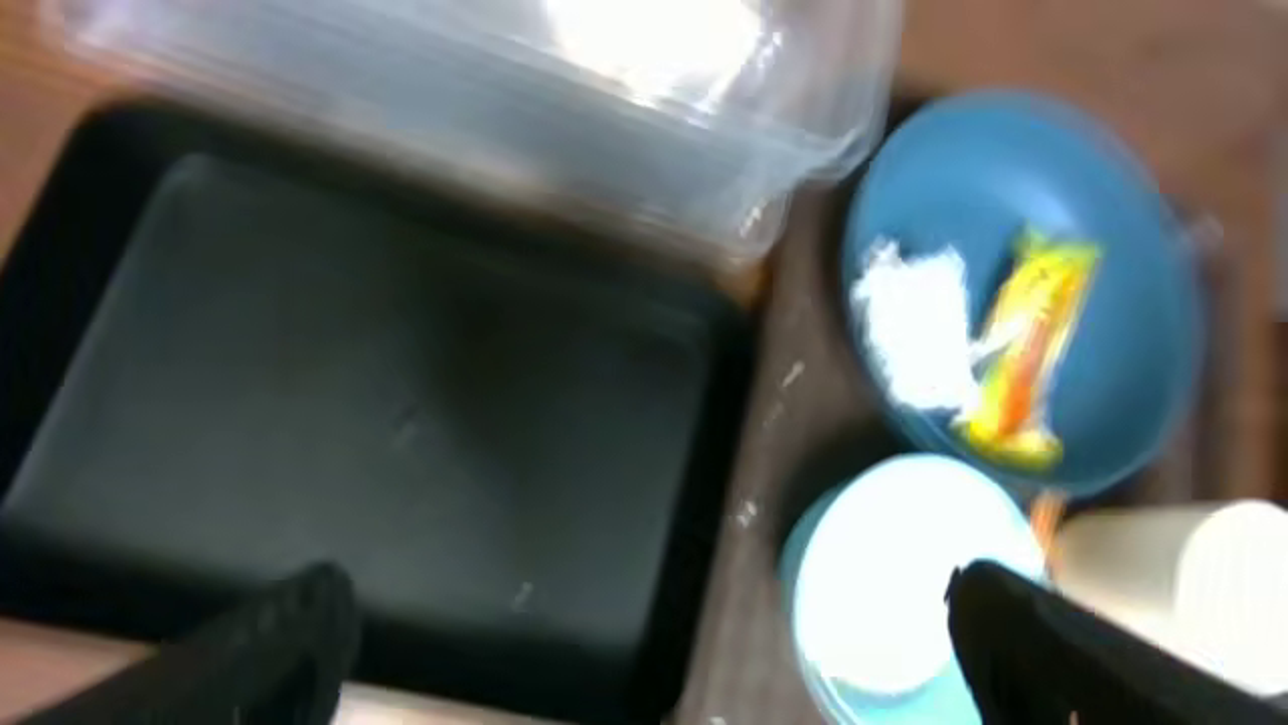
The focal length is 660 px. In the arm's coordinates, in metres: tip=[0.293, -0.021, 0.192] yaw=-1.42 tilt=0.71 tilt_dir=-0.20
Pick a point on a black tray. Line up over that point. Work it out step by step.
Black tray: pixel (365, 405)
Spot straight below the gripper: (514, 532)
Offset right in the image ≈ -0.064 m
Offset up in the image ≈ 0.051 m
Image right, in the arm's axes = (cos(yaw), sin(yaw)) = (cos(-1.42), sin(-1.42)) = (0.150, -0.989)
Image up, in the arm's axes = (-sin(yaw), cos(yaw)) = (0.989, 0.150)
Move = offset right × image right + offset up × image up = -0.064 × (0.150, -0.989) + 0.051 × (0.989, 0.150) = (0.041, 0.071) m
Goal = tip + move = (0.293, -0.021) + (0.041, 0.071) = (0.334, 0.050) m
Distance to move = √(0.041² + 0.071²) = 0.082 m
Lined up before moving (within 0.02 m)? 0.082 ≥ 0.02, so no
